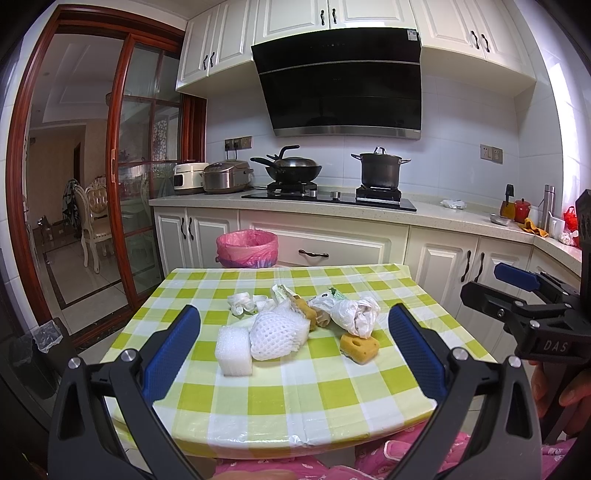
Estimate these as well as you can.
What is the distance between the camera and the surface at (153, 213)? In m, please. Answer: About 1.462 metres
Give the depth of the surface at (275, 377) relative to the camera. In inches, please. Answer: About 13.2 inches
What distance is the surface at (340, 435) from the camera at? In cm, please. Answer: About 22.4 centimetres
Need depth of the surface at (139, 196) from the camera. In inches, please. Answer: About 53.7 inches
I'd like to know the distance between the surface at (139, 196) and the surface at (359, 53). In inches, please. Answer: About 66.0 inches
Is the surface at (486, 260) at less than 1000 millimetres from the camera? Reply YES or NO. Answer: YES
